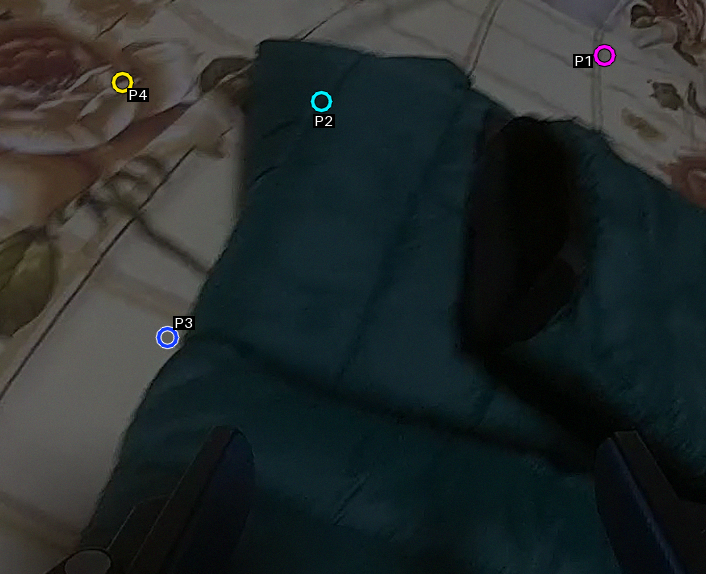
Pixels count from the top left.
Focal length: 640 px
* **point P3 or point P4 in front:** point P3
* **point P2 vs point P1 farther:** point P1
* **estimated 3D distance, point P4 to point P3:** 6.2 inches
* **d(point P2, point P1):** 16.5 inches
